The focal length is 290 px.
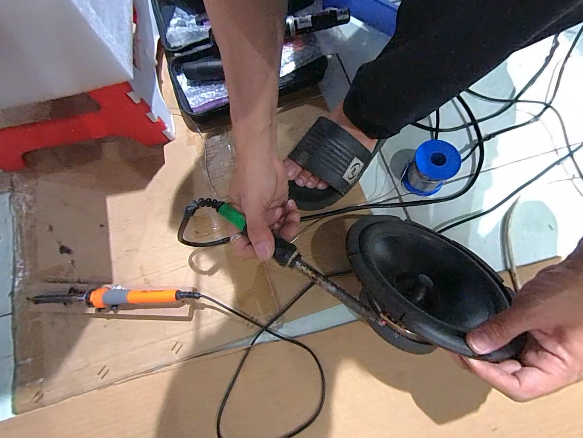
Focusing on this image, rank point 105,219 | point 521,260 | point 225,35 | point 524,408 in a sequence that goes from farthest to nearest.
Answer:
point 105,219 > point 521,260 > point 524,408 > point 225,35

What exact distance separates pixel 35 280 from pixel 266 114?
1.447 feet

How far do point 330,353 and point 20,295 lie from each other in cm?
47.1

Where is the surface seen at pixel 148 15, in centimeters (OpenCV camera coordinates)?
(-26.2, -37.3, 53.5)

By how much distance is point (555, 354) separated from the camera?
0.226m

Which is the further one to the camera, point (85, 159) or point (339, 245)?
point (85, 159)

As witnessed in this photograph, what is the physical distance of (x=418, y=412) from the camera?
36.4cm

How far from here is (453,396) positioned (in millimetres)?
362

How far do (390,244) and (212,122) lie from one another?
36.7 centimetres

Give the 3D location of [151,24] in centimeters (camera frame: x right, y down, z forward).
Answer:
(-25.9, -36.0, 54.1)

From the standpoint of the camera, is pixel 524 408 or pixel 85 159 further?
pixel 85 159

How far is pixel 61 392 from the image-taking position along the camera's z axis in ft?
1.292

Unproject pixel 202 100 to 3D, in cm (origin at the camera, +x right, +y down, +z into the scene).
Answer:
(-14.9, -20.0, 48.9)

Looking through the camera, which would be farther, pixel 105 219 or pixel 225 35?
pixel 105 219

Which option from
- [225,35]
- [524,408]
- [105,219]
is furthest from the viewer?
[105,219]

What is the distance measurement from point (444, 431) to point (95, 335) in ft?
1.626

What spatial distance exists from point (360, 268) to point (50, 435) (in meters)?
0.471

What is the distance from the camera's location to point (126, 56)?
384 mm

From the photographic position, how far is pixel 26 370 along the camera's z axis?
1.342ft

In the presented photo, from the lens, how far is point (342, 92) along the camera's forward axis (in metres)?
0.538

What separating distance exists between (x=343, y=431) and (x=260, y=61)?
0.457 m

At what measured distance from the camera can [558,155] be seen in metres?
0.465

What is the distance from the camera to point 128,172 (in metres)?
0.504
